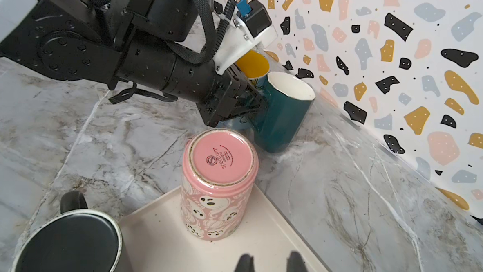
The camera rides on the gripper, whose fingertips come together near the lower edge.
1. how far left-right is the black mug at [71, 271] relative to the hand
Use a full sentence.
With respect to the gripper tips, the lateral displacement of the black mug at [71, 271] is 16.5 centimetres left.
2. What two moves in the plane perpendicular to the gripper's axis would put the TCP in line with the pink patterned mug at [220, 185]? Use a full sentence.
To center the pink patterned mug at [220, 185] on the tool axis, the gripper moves 5.0 centimetres left and 10.7 centimetres down.
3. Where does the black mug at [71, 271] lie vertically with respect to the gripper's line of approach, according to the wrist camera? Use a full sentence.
To bring the jaws onto the black mug at [71, 271] vertically in the wrist view, the gripper should travel 13.0 centimetres down.
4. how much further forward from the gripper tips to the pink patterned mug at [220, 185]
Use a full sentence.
Ignoring sideways offset, the pink patterned mug at [220, 185] is ahead of the fingertips along the approach axis by 16.2 centimetres.
